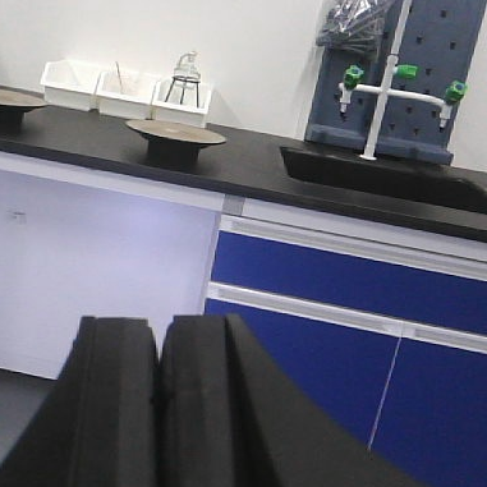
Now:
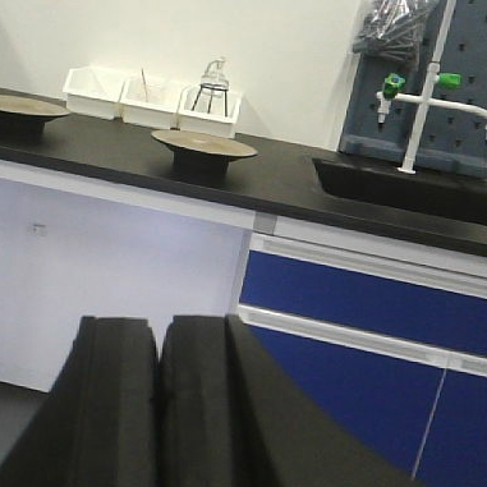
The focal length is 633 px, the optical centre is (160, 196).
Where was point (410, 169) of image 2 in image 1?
[372, 156]
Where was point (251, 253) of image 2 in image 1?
[220, 234]
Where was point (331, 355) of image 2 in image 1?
[296, 328]
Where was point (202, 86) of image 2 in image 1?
[175, 78]
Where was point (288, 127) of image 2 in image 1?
[257, 117]
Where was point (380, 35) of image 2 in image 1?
[342, 29]
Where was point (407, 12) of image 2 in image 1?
[367, 7]
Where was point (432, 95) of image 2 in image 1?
[391, 85]
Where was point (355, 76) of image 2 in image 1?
[320, 68]
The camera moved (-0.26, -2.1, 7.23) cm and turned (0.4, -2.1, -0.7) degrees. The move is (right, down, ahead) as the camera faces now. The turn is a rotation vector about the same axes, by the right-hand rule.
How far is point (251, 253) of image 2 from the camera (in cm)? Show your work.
In image 1: (220, 234)
Lens distortion: small
Without the rotation = (220, 234) rotated by (-0.4, 2.1, 0.7) degrees = (243, 239)
Shift in y = 239 - 253 = -14 px
Pixels from centre = 239 - 196 = 43 px
Depth = (focal length · move down - pixels from centre · move ahead) / shift = (633 · (-2.1) - 43 · 7.23) / (-14) = (-1329.3 - 310.89) / (-14) = -1640.19 / (-14) = 117.2 cm
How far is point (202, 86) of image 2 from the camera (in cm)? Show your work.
In image 1: (175, 78)
Lens distortion: small
Without the rotation = (175, 78) rotated by (-0.4, 2.1, 0.7) degrees = (200, 83)
Shift in y = 83 - 86 = -3 px, too small to triangulate
Depth by eye ≈ 171.8 cm
